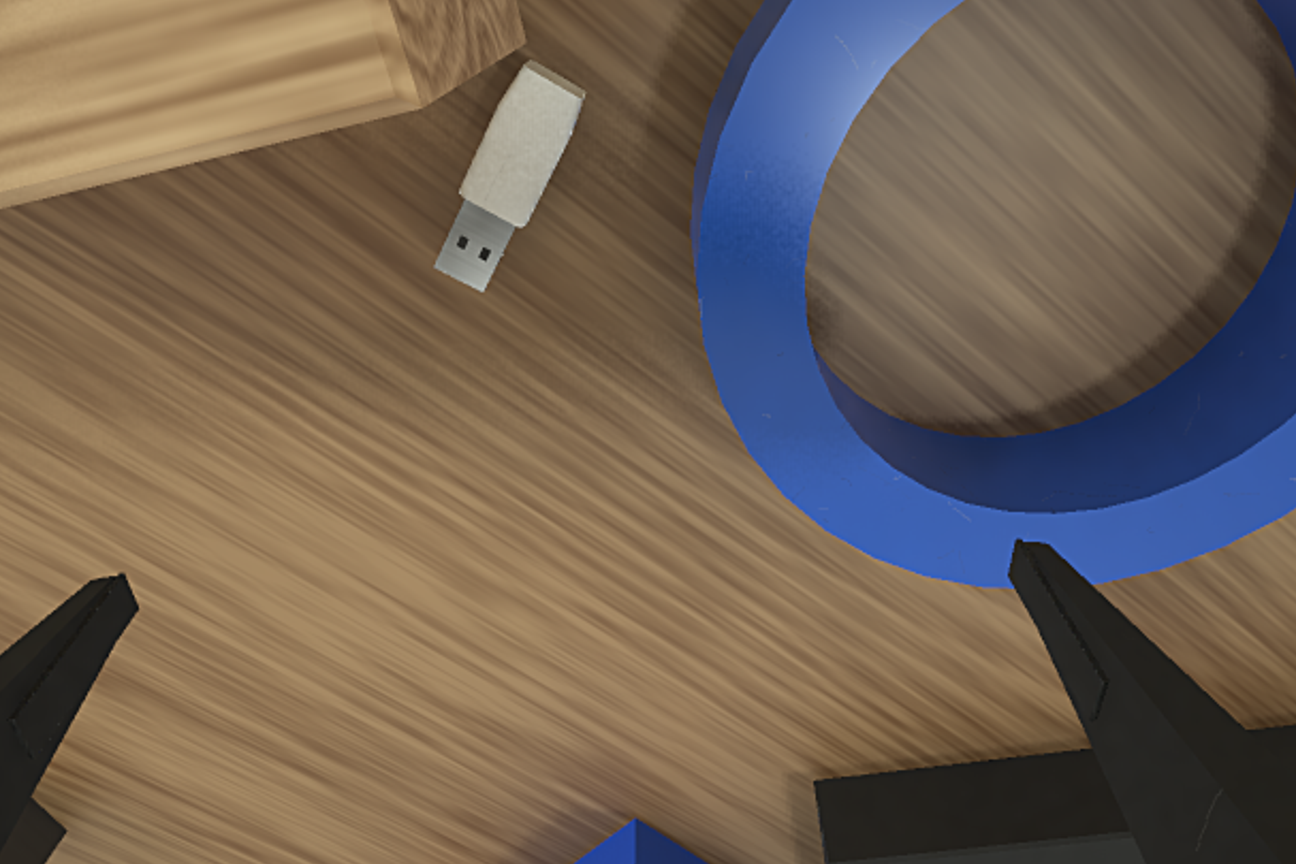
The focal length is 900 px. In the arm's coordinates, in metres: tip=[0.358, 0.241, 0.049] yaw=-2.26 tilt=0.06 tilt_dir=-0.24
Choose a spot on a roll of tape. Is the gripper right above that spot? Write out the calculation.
Roll of tape: pixel (963, 489)
Where the gripper would land: (595, 385)
Gap right in the image ≈ 0.057 m
Gap up in the image ≈ -0.010 m
Image right, in the arm's axes = (cos(yaw), sin(yaw)) = (cos(-2.26), sin(-2.26)) = (-0.636, -0.772)
Image up, in the arm's axes = (-sin(yaw), cos(yaw)) = (0.772, -0.636)
Move = gap right × image right + gap up × image up = 0.057 × (-0.636, -0.772) + (-0.010) × (0.772, -0.636) = (-0.044, -0.038) m
Target = tip + move = (0.358, 0.241) + (-0.044, -0.038) = (0.314, 0.203) m
Length of the move = √((-0.044)² + (-0.038)²) = 0.058 m
Lined up (within 0.02 m)? 0.058 ≥ 0.02, so no
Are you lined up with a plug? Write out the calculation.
Plug: pixel (509, 171)
Where the gripper would land: (595, 385)
Gap right in the image ≈ -0.009 m
Gap up in the image ≈ 0.038 m
Image right, in the arm's axes = (cos(yaw), sin(yaw)) = (cos(-2.26), sin(-2.26)) = (-0.636, -0.772)
Image up, in the arm's axes = (-sin(yaw), cos(yaw)) = (0.772, -0.636)
Move = gap right × image right + gap up × image up = -0.009 × (-0.636, -0.772) + 0.038 × (0.772, -0.636) = (0.035, -0.017) m
Target = tip + move = (0.358, 0.241) + (0.035, -0.017) = (0.393, 0.224) m
Length of the move = √(0.035² + (-0.017)²) = 0.039 m
Lined up (within 0.02 m)? 0.039 ≥ 0.02, so no
